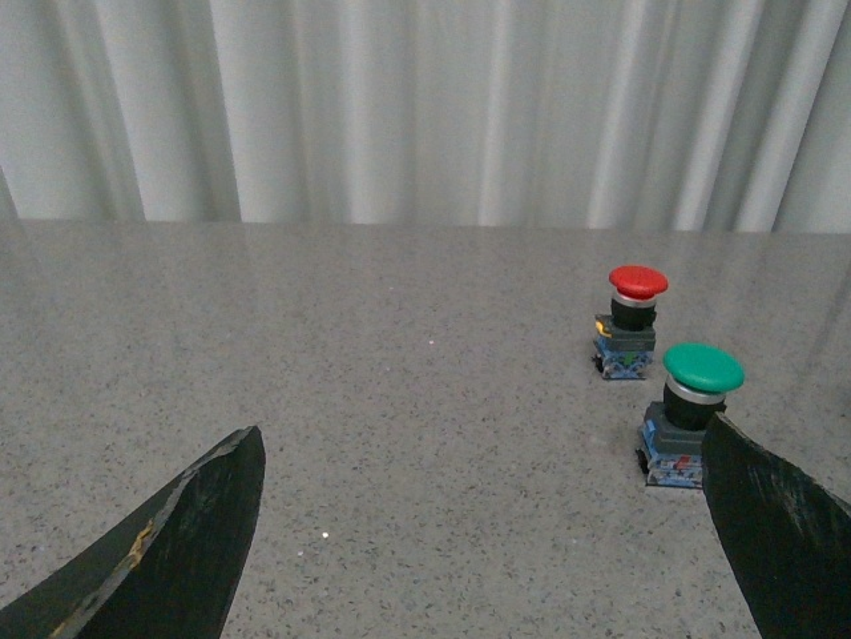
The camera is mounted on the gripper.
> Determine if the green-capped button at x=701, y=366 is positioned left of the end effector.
No
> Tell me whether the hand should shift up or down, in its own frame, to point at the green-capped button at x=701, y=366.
Down
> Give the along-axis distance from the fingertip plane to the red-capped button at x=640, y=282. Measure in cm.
23.8 cm
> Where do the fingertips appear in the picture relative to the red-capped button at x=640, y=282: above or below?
Below
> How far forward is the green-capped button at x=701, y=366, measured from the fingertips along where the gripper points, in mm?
142 mm
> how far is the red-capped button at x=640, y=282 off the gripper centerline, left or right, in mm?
Right by 133 mm
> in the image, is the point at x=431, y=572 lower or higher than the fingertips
Lower
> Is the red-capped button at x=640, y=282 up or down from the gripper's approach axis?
Down
